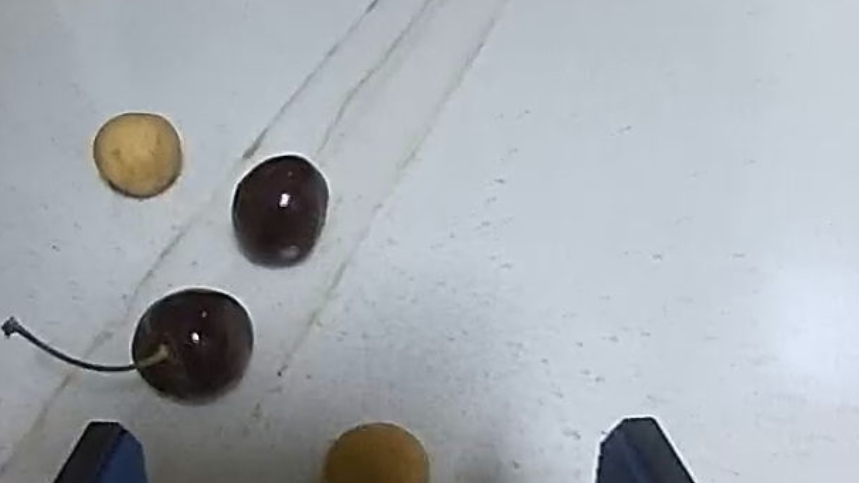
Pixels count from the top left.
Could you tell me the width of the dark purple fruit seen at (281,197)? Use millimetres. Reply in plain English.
To fit around the dark purple fruit seen at (281,197), the fingers should spread 25 millimetres.
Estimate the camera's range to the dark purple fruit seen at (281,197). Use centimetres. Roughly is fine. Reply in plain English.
The dark purple fruit seen at (281,197) has a depth from the camera of 23 centimetres.
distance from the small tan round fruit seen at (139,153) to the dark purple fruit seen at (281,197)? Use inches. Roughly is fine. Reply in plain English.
Straight-line distance, the small tan round fruit seen at (139,153) to the dark purple fruit seen at (281,197): 2 inches.
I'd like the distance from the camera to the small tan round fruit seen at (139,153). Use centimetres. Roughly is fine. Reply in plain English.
Along the camera's viewing axis, the small tan round fruit seen at (139,153) is 25 centimetres out.
